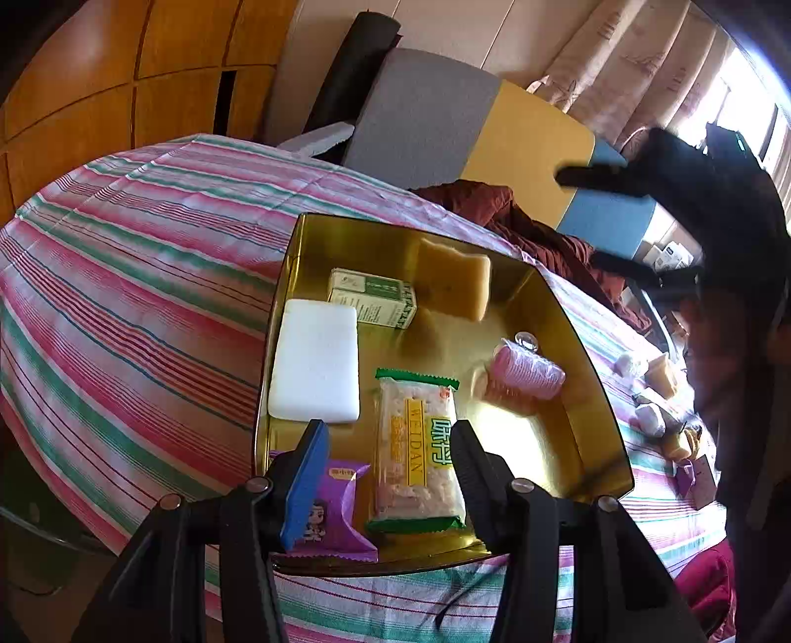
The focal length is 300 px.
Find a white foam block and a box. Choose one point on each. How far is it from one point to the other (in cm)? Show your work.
White foam block: at (314, 374), depth ≈ 19.1 cm
Box: at (383, 302), depth ≈ 24.4 cm
Offset across the image ≈ 6.9 cm
Depth offset = 24.4 − 19.1 = 5.3 cm
Straight-line distance = √(offset across the image² + depth offset²) = √(6.9² + 5.3²) = 8.7 cm
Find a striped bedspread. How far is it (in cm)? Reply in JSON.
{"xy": [138, 268], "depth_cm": 21.7}
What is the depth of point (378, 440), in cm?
17.9
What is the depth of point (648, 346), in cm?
49.9
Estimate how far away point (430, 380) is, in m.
0.213
